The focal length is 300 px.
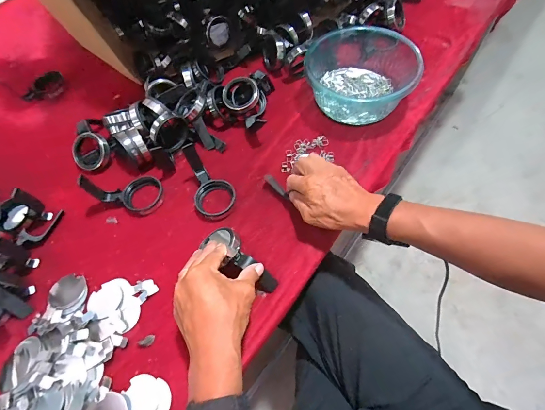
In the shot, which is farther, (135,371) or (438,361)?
(438,361)

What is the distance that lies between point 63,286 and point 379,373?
0.536 meters

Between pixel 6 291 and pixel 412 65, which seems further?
pixel 412 65

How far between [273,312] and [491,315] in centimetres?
111.3

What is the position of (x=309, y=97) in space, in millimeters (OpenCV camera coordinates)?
(78, -225, 633)

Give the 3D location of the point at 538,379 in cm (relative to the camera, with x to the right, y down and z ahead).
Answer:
(98.6, 64.5, 111.6)

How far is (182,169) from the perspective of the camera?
56.4 cm

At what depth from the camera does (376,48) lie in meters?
0.641

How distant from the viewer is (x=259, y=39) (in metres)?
0.714

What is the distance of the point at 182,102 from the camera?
2.037ft

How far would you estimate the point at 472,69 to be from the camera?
2.283m

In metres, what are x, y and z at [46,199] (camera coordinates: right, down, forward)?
(-0.431, -0.011, 0.575)

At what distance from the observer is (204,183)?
54.4 cm

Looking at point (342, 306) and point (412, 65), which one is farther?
point (412, 65)

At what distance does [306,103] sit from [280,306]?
41.0cm

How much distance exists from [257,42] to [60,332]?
695mm

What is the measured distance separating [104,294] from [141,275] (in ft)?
0.207

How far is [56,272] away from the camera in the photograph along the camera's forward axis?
517 millimetres

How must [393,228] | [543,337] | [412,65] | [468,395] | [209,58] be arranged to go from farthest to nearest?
[543,337], [209,58], [412,65], [468,395], [393,228]

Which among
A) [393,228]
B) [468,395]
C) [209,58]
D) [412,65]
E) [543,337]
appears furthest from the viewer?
[543,337]

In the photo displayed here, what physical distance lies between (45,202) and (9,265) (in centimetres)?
12.9

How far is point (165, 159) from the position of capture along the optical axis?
57.1 cm

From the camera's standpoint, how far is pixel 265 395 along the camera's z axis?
106.0cm
